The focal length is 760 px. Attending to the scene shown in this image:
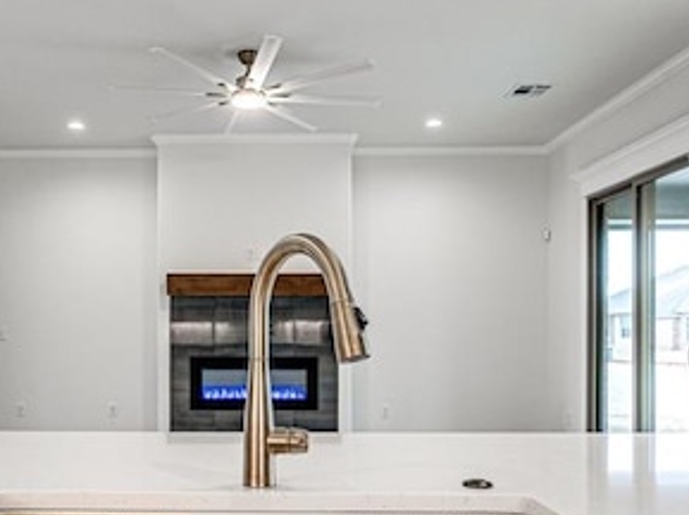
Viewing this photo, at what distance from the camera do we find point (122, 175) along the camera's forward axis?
6.33 metres

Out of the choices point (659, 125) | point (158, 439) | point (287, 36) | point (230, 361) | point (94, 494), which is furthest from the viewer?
point (230, 361)

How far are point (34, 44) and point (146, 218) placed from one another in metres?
2.46

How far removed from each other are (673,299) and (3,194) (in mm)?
5077

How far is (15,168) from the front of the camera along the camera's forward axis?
6.26 m

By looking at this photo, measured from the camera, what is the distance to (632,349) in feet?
17.3

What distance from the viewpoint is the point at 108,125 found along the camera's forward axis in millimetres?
5544

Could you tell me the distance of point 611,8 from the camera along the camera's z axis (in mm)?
3959

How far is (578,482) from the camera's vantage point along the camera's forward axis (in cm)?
120

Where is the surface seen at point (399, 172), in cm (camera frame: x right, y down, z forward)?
(41, -67, 660)

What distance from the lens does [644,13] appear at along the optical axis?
405 centimetres

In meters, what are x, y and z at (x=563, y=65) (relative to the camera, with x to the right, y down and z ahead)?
(1.21, -1.06, 4.75)

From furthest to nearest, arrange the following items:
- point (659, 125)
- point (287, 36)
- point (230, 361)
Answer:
point (230, 361) → point (659, 125) → point (287, 36)

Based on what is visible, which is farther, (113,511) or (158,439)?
(158,439)

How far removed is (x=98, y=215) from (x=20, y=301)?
3.25 ft

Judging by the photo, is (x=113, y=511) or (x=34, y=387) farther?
(x=34, y=387)

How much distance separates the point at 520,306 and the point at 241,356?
2.40 meters

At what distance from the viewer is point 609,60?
4.71m

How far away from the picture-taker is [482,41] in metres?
4.31

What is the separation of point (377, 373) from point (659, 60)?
2.95 meters

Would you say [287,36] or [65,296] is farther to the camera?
[65,296]

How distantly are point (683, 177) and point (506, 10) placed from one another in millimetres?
1666

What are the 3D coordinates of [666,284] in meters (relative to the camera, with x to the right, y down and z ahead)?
(1.90, 0.20, 4.95)
